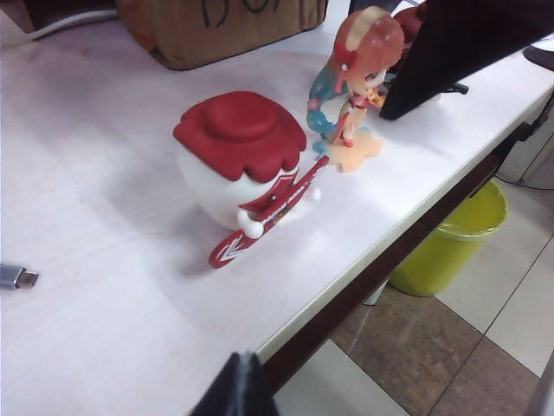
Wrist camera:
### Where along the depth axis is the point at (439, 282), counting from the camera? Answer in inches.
35.7 inches

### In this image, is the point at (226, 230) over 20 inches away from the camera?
No

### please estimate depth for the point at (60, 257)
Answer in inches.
8.3 inches

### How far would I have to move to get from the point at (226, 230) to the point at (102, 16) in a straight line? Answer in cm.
29.0 centimetres

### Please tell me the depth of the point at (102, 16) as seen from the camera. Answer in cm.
38.5 centimetres

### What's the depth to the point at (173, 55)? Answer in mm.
330 millimetres

